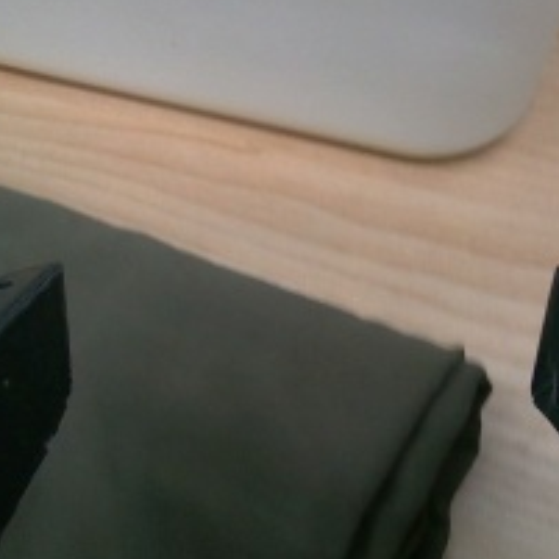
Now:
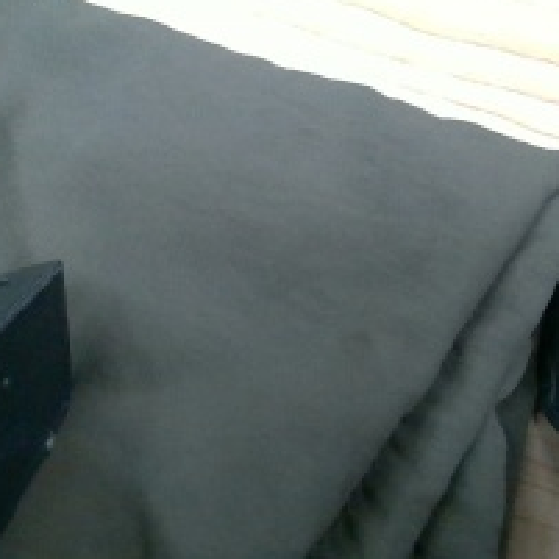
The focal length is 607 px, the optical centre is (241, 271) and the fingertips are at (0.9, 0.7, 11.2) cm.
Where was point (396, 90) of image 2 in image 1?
[334, 278]
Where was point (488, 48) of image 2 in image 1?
[410, 236]
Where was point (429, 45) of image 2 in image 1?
[362, 235]
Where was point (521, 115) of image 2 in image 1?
[437, 295]
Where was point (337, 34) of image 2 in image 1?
[288, 227]
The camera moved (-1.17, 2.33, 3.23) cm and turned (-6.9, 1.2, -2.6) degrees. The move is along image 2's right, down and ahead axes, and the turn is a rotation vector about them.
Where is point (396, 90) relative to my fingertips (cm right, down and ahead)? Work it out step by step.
In image 1: (334, 278)
Lens distortion: small
With the camera's turn undone = (334, 278) rotated by (6.9, -1.2, 2.6) degrees = (323, 209)
Parallax in y = 209 - 90 = 119 px
Pixels from centre = 209 - 271 = -62 px
Depth = (focal length * move down - pixels from centre * move ahead) / parallax = (607 * 2.33 - (-62) * 3.23) / 119 = (1414.31 - (-200.26)) / 119 = 1614.57 / 119 = 13.6 cm
Right of the camera = (x - centre x) * depth / focal length = (396 - 241) * 13.6 / 607 = 3.5 cm
Down from the camera = (y - centre y) * depth / focal length = (90 - 271) * 13.6 / 607 = -4.1 cm
From the fingertips = (right, down, depth) - fingertips = (3.5, -4.1, 13.6) - (0.9, 0.7, 11.2) = (2.6, -4.8, 2.4) cm
Would the fingertips close on that exact spot? no
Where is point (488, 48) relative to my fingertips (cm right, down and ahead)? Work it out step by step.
In image 1: (410, 236)
Lens distortion: small
With the camera's turn undone = (410, 236) rotated by (6.9, -1.2, 2.6) degrees = (402, 170)
Parallax in y = 170 - 48 = 122 px
Pixels from centre = 170 - 271 = -101 px
Depth = (focal length * move down - pixels from centre * move ahead) / parallax = (607 * 2.33 - (-101) * 3.23) / 122 = (1414.31 - (-326.23)) / 122 = 1740.54 / 122 = 14.3 cm
Right of the camera = (x - centre x) * depth / focal length = (488 - 241) * 14.3 / 607 = 5.8 cm
Down from the camera = (y - centre y) * depth / focal length = (48 - 271) * 14.3 / 607 = -5.3 cm
From the fingertips = (right, down, depth) - fingertips = (5.8, -5.3, 14.3) - (0.9, 0.7, 11.2) = (4.9, -6.0, 3.1) cm
Would the fingertips close on that exact spot? no
